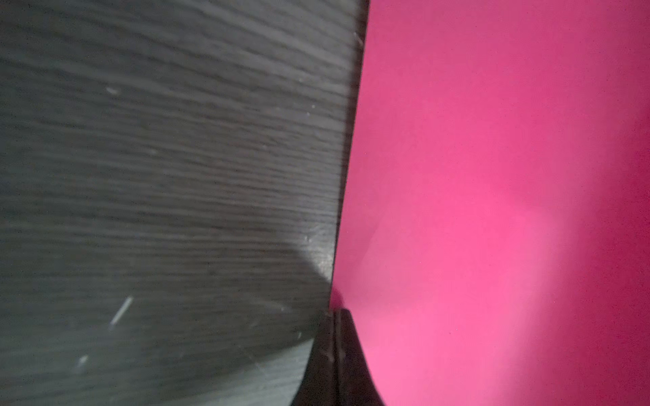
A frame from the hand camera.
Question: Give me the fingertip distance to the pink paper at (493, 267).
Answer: Estimated at 8.3 cm.

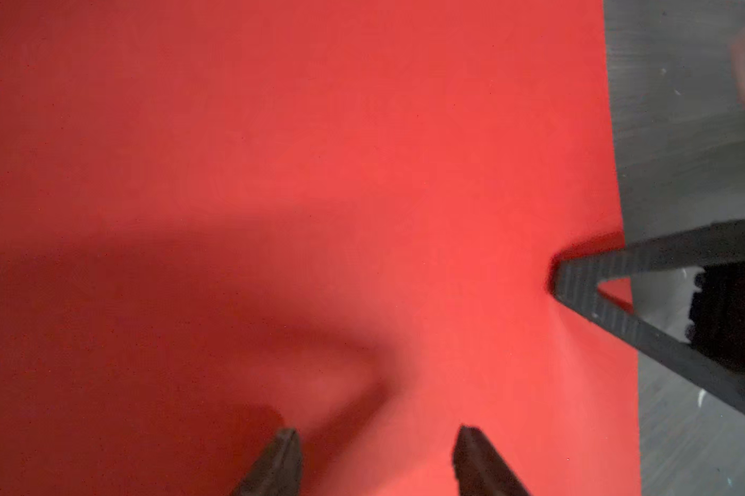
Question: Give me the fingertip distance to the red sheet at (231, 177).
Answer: Estimated at 7.6 cm.

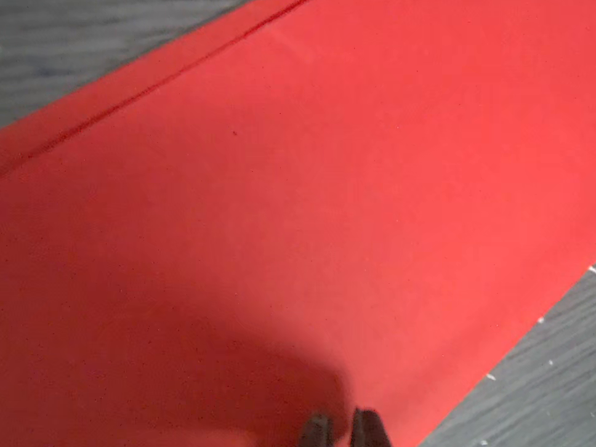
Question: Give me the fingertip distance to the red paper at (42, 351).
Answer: Estimated at 6.2 cm.

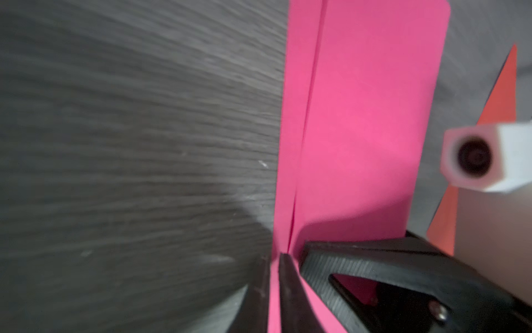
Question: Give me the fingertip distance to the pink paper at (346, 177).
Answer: Estimated at 6.0 cm.

